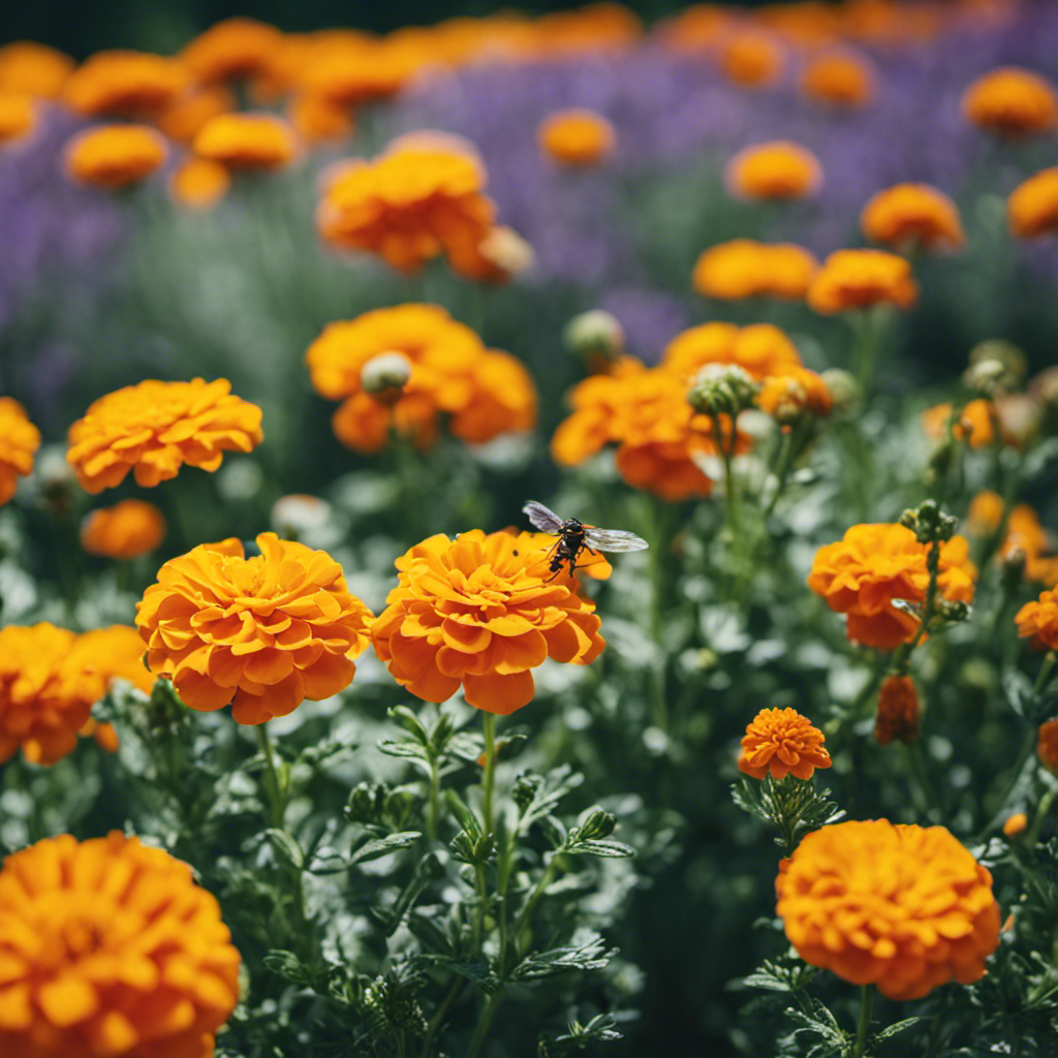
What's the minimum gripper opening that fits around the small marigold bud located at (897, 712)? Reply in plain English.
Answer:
It's about 9 millimeters across.
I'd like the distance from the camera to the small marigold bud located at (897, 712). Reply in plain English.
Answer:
Close to 333 millimeters.
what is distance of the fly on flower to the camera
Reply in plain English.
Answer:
I'd say 328 millimeters.
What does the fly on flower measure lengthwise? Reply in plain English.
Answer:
Around 29 millimeters long.
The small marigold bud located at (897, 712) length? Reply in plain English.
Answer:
around 14 millimeters
